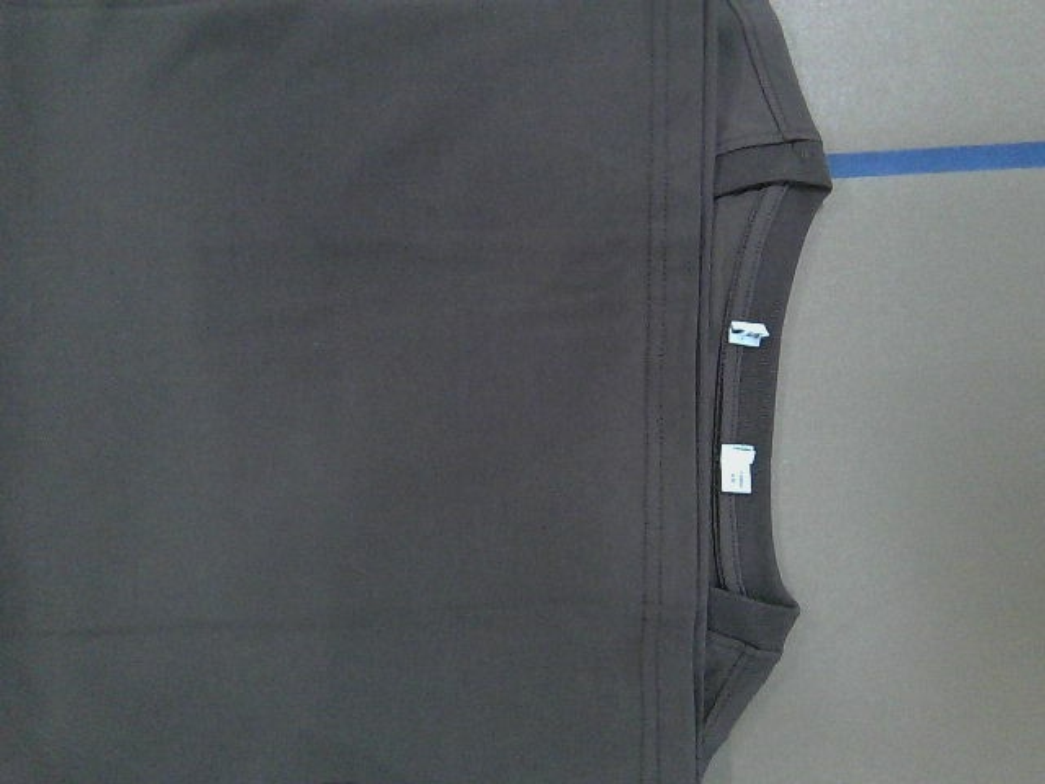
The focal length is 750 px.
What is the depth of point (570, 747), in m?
0.304
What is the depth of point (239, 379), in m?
0.325
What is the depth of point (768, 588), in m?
0.297
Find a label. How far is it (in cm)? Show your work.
Location: (738, 456)
Opposite edges: (738, 445), (738, 492)
Size in the image = 492 - 445 = 47 px
Physical size: about 1.9 cm
Distance = focal length * physical size / size in the image = 750 * 1.9 / 47 = 30.3 cm
